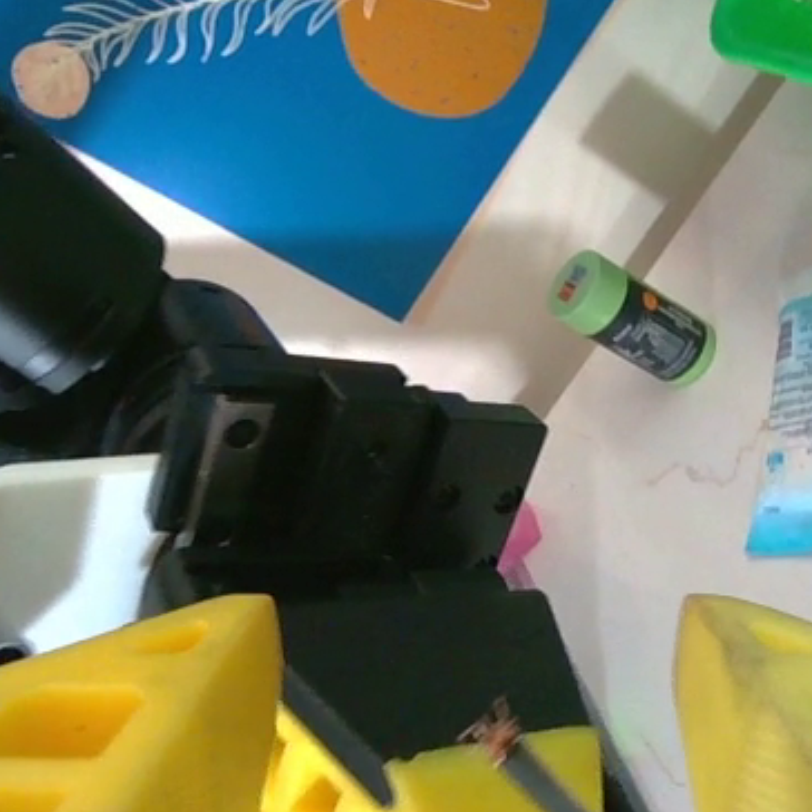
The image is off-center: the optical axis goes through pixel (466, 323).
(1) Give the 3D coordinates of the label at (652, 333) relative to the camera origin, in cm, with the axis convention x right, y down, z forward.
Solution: (11.9, 0.6, 55.9)
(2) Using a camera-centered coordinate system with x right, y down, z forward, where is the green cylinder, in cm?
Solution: (8.4, -1.3, 54.4)
